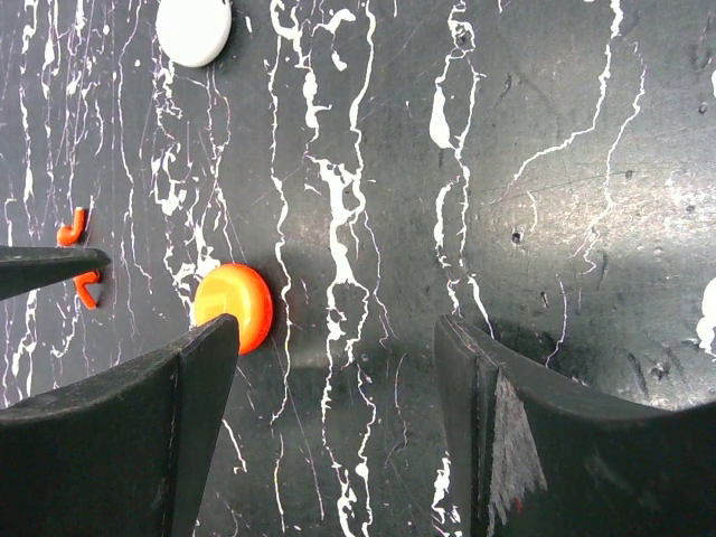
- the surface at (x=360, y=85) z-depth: 21 cm
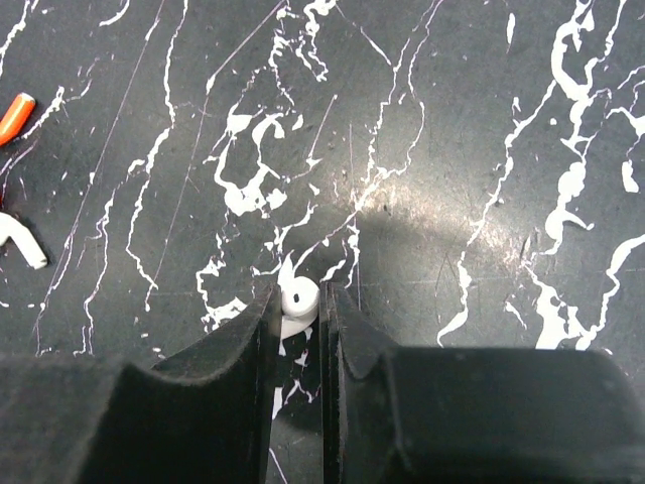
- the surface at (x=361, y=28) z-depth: 15 cm
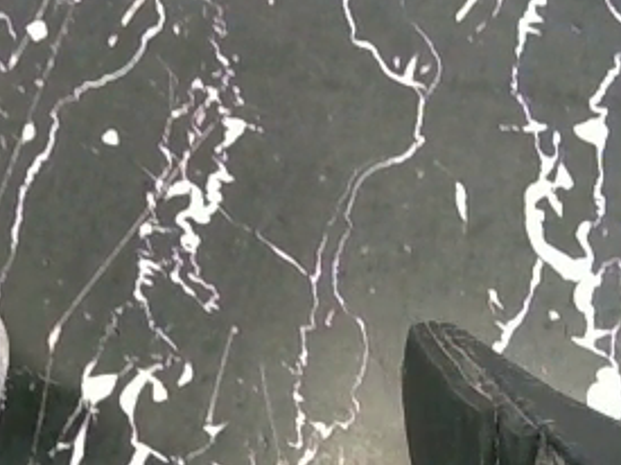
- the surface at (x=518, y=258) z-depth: 23 cm
